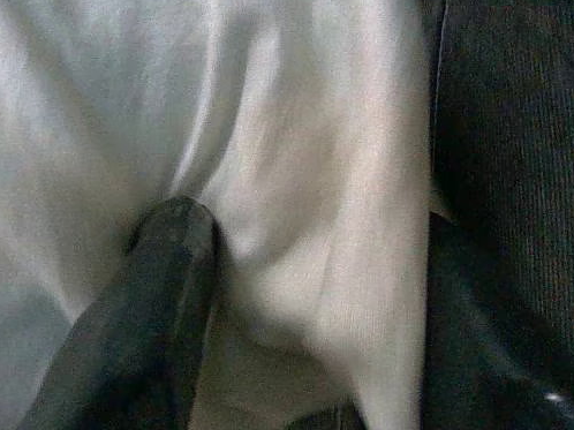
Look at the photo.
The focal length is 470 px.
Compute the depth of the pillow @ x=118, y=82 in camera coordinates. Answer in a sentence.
Its depth is about 8.3 cm.
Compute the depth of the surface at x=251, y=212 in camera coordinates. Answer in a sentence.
Its depth is about 8.4 cm.
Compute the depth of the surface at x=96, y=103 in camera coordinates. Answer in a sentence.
Its depth is about 8.2 cm.
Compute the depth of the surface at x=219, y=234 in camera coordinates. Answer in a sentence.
Its depth is about 8.9 cm.
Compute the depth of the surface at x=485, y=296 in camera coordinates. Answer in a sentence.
Its depth is about 6.5 cm.
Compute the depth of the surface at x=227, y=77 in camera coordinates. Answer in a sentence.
Its depth is about 8.2 cm.
